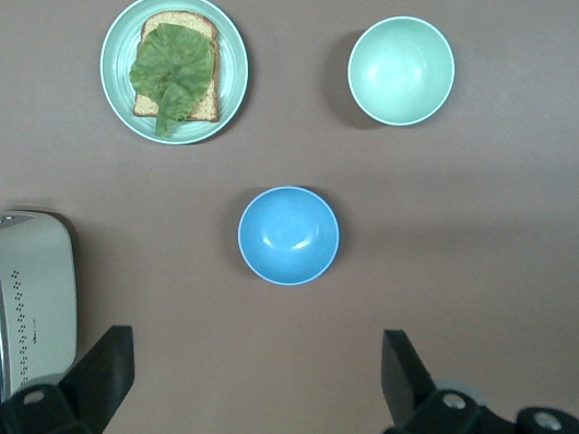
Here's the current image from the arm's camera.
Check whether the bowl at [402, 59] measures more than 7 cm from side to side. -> yes
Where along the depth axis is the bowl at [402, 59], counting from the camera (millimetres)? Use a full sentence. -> Along the camera's viewing axis, the bowl at [402, 59] is 574 mm out.
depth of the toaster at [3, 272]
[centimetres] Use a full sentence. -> The toaster at [3, 272] has a depth from the camera of 46.6 cm.
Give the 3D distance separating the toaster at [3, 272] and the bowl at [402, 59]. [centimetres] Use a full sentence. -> The real-world distance between the toaster at [3, 272] and the bowl at [402, 59] is approximately 55.4 cm.
